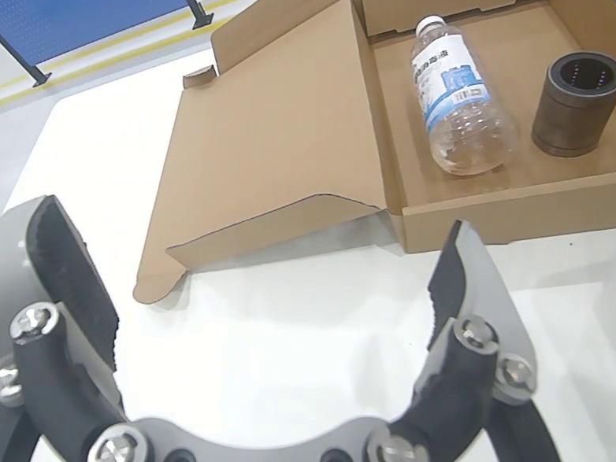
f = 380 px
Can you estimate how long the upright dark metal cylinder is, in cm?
8.3 centimeters
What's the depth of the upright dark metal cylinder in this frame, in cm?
26.6 centimeters
